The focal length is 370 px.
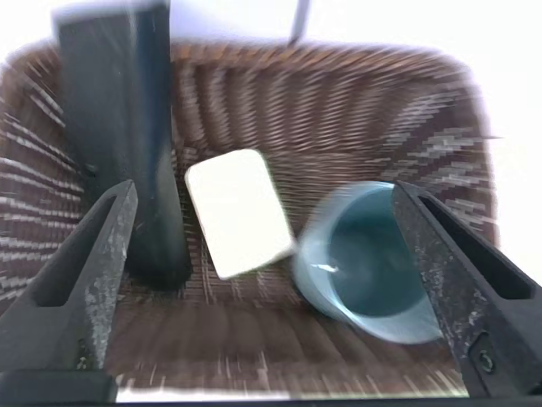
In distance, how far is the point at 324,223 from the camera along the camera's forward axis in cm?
19.4

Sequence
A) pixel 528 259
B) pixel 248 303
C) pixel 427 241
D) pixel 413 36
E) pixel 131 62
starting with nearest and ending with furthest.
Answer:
pixel 427 241 → pixel 131 62 → pixel 413 36 → pixel 248 303 → pixel 528 259

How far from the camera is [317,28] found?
22.7 cm

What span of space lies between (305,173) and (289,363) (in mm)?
169

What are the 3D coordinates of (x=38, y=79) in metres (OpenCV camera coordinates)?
(-0.150, -0.079, 0.220)

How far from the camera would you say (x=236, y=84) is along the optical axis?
0.25 m

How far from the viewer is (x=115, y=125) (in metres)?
0.19

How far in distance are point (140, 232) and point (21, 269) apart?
0.08m

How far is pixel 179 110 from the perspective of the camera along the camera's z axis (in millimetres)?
272

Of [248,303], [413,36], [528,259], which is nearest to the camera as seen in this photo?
[413,36]

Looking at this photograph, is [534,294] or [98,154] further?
[98,154]

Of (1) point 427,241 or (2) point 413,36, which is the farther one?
(2) point 413,36

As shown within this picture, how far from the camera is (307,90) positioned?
257mm

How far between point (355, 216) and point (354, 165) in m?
0.11

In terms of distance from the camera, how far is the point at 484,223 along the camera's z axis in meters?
0.22

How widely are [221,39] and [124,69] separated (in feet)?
0.24

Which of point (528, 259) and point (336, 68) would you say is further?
point (528, 259)

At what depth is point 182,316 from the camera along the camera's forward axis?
24.8 centimetres

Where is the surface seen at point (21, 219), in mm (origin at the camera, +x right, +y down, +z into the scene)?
(-155, 10, 211)

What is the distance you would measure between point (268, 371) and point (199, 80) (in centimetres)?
18.6

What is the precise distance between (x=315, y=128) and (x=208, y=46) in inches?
4.23

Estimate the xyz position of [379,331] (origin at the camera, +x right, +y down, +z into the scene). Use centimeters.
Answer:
(5.3, 6.3, 18.5)

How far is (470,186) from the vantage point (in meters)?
0.23
